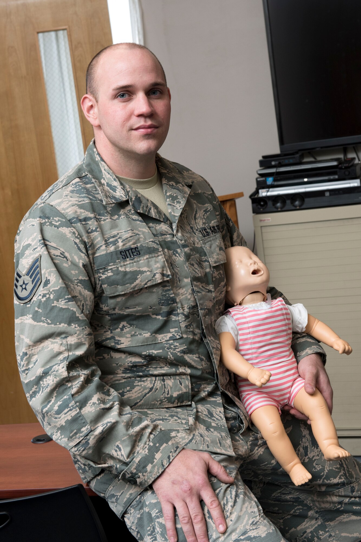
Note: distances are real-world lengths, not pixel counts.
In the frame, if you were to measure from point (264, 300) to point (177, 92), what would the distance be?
204cm

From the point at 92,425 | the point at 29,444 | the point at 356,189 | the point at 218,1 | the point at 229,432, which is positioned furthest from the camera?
the point at 218,1

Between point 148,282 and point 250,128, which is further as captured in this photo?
point 250,128

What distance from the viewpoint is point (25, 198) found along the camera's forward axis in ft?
9.14

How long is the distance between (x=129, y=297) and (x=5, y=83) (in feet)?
6.17

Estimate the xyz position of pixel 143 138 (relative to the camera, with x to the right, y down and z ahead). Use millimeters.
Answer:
(-91, -330, 1330)

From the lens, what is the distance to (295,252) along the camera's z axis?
8.67 ft

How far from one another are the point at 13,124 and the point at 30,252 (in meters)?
1.77

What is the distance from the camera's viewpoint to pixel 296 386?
4.61 feet

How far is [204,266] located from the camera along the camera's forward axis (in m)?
1.44

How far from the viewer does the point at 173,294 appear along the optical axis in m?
1.33

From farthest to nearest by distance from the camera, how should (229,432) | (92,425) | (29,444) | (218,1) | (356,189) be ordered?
(218,1) → (356,189) → (29,444) → (229,432) → (92,425)

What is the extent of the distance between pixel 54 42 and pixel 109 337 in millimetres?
1970

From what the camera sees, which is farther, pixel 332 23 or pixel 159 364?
pixel 332 23

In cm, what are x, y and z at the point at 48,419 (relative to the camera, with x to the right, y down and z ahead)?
(-28, 31, 112)

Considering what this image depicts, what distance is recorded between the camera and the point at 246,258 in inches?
59.9

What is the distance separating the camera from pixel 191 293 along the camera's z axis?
137cm

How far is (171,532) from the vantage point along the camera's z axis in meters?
1.07

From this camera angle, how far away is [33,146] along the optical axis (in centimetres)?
275

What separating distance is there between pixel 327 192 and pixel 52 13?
160 cm

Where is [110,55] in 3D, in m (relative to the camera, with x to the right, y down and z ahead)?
(-0.18, -0.55, 1.35)

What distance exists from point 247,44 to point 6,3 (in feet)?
4.31

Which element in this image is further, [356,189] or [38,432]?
[356,189]
